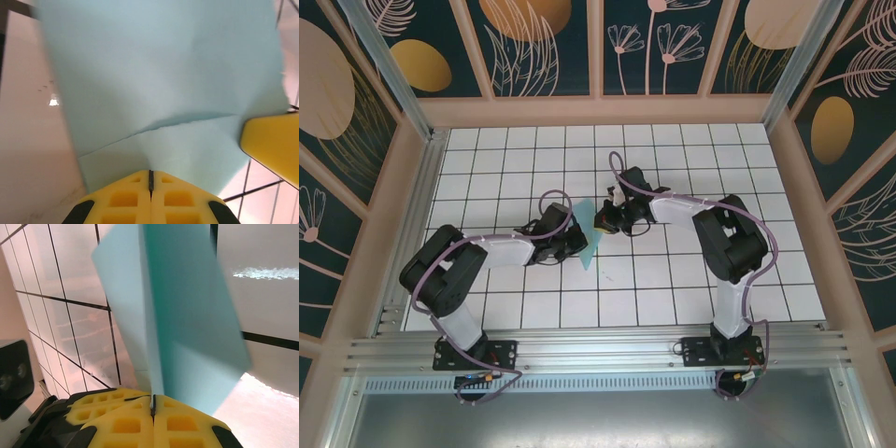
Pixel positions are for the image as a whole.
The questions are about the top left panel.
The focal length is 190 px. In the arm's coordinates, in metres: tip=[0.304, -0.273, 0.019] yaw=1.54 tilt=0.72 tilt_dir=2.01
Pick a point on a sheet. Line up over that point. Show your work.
Sheet: at (163, 70)
Where the gripper would land: (139, 172)
Offset right in the picture ≈ 0.016 m
Offset up in the picture ≈ 0.057 m
Picture right, in the arm's axes = (cos(yaw), sin(yaw)) = (cos(1.54), sin(1.54)) = (0.031, 1.000)
Picture up, in the arm's axes = (-sin(yaw), cos(yaw)) = (-1.000, 0.031)
Move = offset right × picture right + offset up × picture up = 0.016 × (0.031, 1.000) + 0.057 × (-1.000, 0.031) = (-0.057, 0.018) m
Goal = tip + move = (0.304, -0.273) + (-0.057, 0.018) = (0.247, -0.255) m
Length of the move = √((-0.057)² + 0.018²) = 0.060 m
Lined up before moving (within 0.02 m)? 0.060 ≥ 0.02, so no
